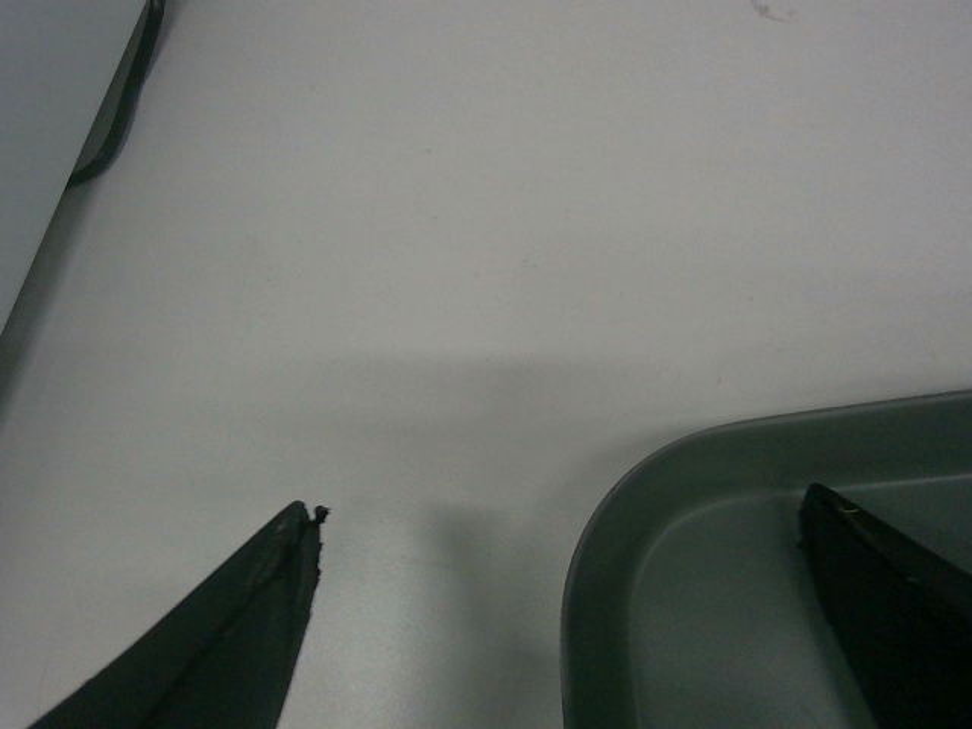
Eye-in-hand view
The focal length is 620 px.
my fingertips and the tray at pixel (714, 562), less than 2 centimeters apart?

no

